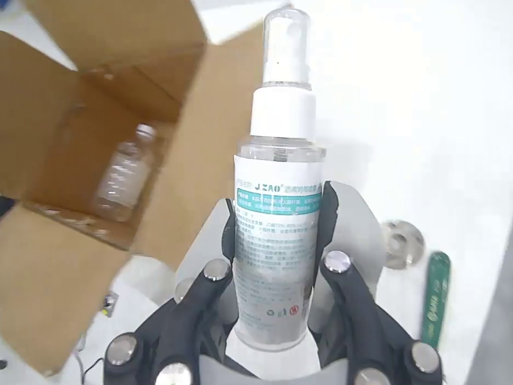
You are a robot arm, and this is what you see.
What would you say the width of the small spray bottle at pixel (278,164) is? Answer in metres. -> 0.035 m
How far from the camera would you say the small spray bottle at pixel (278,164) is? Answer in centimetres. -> It's roughly 9.6 cm from the lens.
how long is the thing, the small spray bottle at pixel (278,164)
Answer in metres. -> I'd say 0.141 m.
